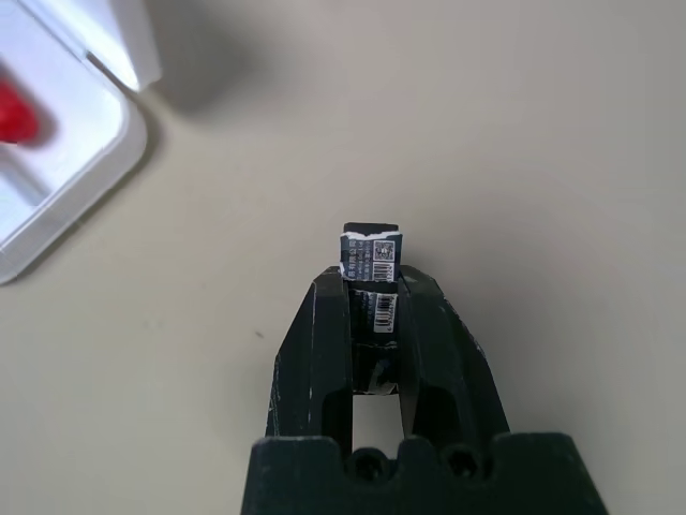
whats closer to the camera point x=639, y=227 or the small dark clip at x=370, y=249 I'd say the small dark clip at x=370, y=249.
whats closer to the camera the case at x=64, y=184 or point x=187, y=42 I'd say the case at x=64, y=184.
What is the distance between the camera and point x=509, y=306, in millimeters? I'd estimate 151 millimeters.
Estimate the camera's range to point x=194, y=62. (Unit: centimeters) I'd estimate 16.2 centimeters.
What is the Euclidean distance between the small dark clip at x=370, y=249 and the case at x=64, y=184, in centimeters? Around 10.7 centimeters, point to point.
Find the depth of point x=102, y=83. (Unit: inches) Somewhere near 5.9 inches.
